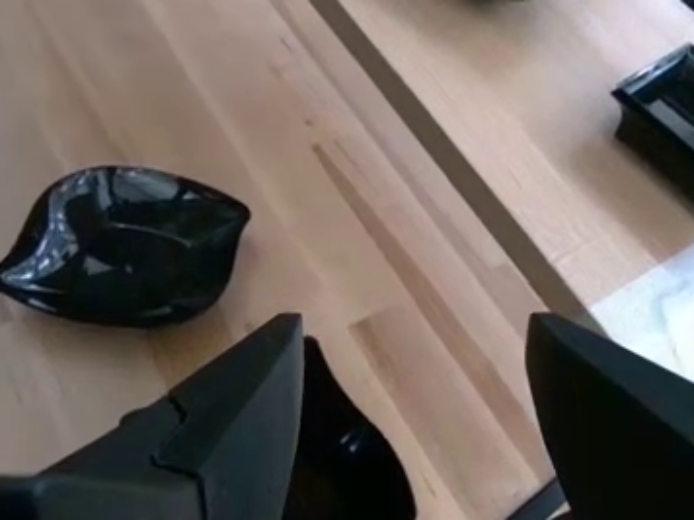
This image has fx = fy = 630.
In the actual world, the surface at (211, 513) is how far from the surface at (455, 34) (millimetres)? Answer in a sentence.
Measured point to point, the surface at (211, 513) and the surface at (455, 34) are 201 mm apart.
Is the surface at (455, 34) less than 500 mm away from where the picture was taken? Answer yes or no.
yes
distance camera the surface at (266, 452)
Report lengths in millimetres. Answer in a sentence.
Judging by eye, the surface at (266, 452) is 81 mm from the camera.
Depth of the surface at (211, 513) from the viewer (millimetres)? Answer in a sentence.
The camera sees the surface at (211, 513) at a depth of 63 mm.
Let me check the distance from the surface at (266, 452) to the surface at (375, 174). Report lengths in millimetres. Answer in a sentence.
The 3D distance between the surface at (266, 452) and the surface at (375, 174) comes to 311 mm.
What's the z-distance of the surface at (439, 355) from the camera (millimetres)? Answer in a sentence.
The depth at the surface at (439, 355) is 323 mm.
For this image, determine the depth of the surface at (576, 439). Report lengths in millimetres. Answer in a sentence.
The depth of the surface at (576, 439) is 87 mm.
From the camera, how far is the surface at (375, 174) (millimetres)? Answer in a sentence.
Relative to the camera, the surface at (375, 174) sits at a depth of 381 mm.
